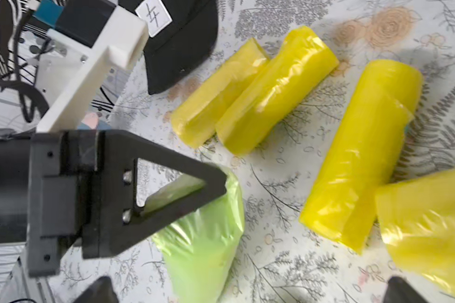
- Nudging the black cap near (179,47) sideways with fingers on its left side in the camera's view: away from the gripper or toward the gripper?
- Toward the gripper.
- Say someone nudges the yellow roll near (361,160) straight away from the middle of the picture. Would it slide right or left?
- Right.
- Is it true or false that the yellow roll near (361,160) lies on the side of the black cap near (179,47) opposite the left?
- True.
